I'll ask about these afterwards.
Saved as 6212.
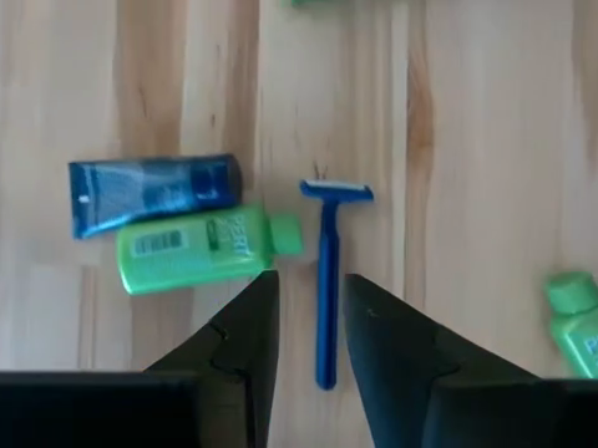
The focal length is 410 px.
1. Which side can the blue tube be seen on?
Left.
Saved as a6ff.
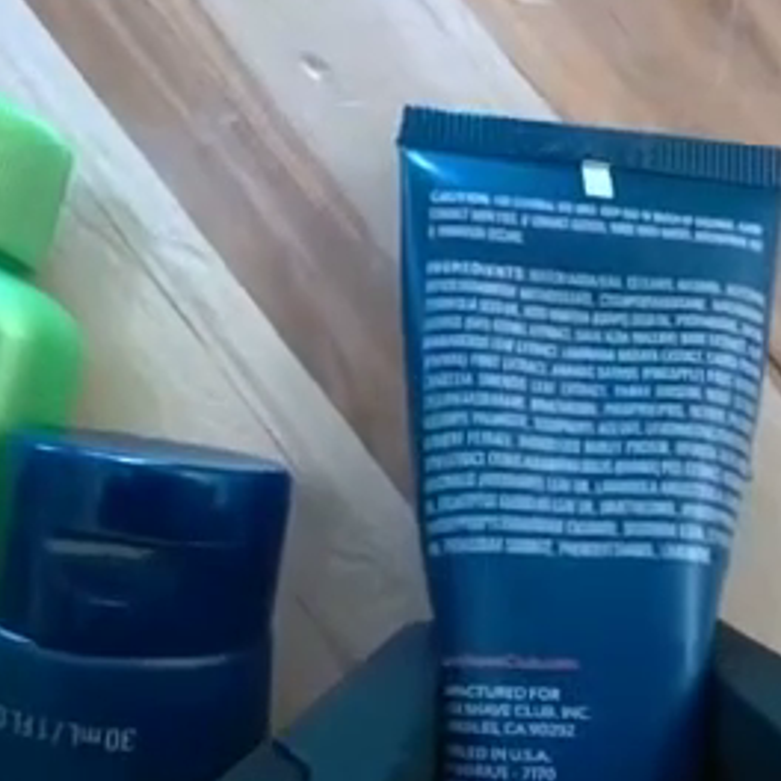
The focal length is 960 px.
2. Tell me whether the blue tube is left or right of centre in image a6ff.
Right.
